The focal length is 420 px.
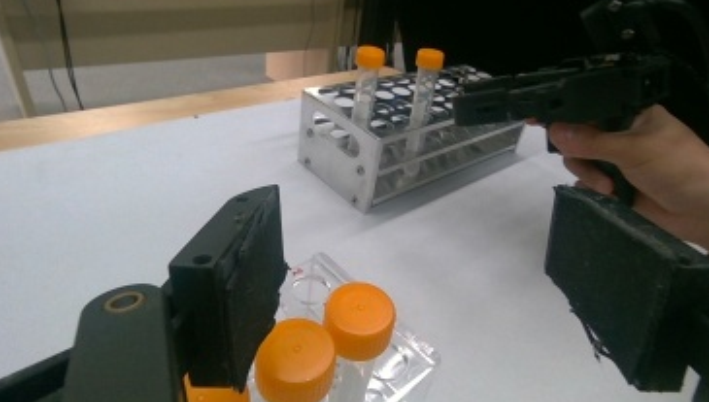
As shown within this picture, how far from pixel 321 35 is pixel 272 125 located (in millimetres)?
1491

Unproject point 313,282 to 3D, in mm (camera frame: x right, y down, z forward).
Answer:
(-19, 38, 197)

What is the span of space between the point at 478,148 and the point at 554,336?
22.0cm

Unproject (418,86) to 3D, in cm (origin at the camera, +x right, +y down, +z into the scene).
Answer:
(5.3, -9.4, 34.5)

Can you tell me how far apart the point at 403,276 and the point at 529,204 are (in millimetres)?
178

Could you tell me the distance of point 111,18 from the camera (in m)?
1.376

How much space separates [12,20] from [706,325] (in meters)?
1.657

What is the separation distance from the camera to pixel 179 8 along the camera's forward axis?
4.833ft

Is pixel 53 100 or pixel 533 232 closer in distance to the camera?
pixel 533 232

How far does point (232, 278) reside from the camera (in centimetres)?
7.2

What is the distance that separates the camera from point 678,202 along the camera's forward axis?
27.2 cm

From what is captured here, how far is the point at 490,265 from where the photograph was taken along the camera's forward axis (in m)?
0.328

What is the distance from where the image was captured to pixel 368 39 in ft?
5.198

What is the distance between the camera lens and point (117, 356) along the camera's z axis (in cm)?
5.5

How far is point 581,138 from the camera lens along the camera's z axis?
27.9 centimetres

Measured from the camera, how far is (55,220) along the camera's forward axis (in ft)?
1.017

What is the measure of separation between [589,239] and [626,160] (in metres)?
0.236

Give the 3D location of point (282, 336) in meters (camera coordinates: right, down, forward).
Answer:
(-0.019, 0.035, 0.110)

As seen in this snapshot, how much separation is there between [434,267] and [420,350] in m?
0.153

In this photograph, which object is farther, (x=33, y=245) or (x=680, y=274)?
(x=33, y=245)

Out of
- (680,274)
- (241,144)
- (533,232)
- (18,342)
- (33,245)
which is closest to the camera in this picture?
(680,274)

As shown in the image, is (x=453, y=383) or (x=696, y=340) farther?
(x=453, y=383)

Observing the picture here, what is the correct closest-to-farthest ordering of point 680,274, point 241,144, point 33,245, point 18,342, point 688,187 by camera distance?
point 680,274, point 18,342, point 688,187, point 33,245, point 241,144
